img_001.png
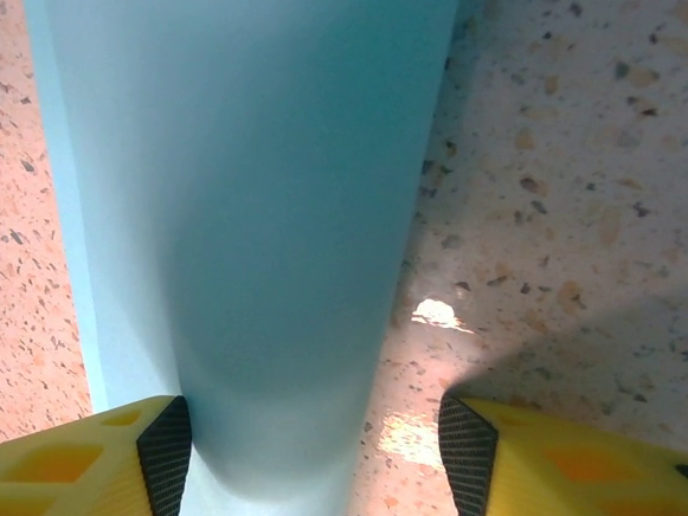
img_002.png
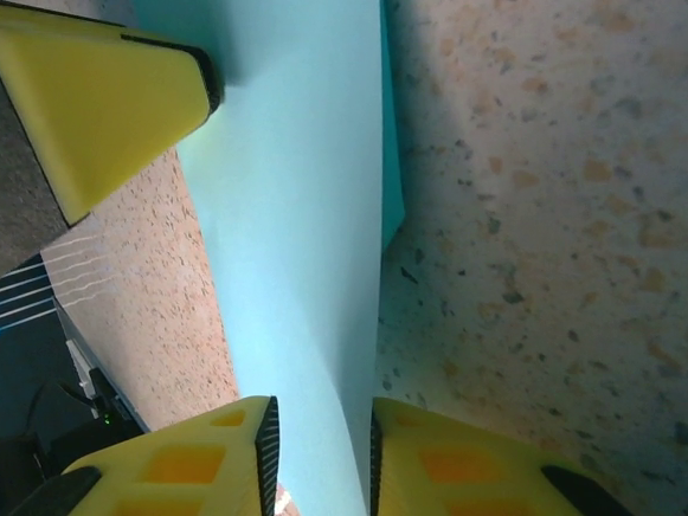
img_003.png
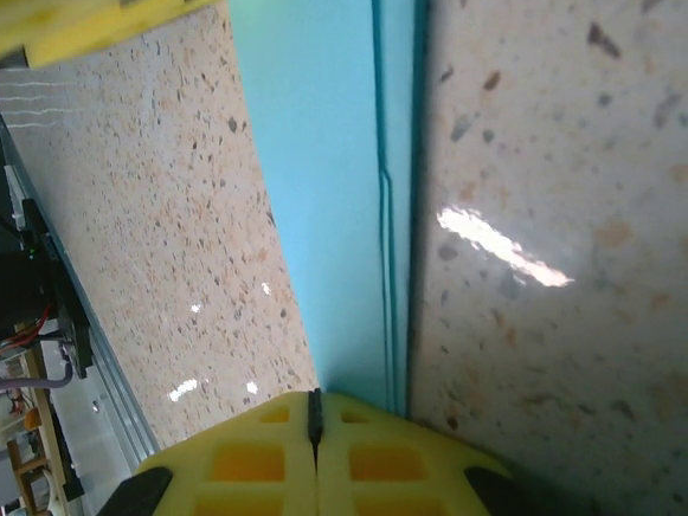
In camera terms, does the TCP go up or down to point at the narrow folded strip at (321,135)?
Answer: up
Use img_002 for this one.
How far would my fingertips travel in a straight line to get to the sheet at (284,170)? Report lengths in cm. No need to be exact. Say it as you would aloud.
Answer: five centimetres
